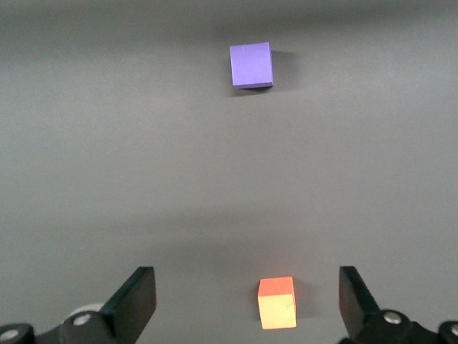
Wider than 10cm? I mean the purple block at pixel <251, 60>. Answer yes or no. no
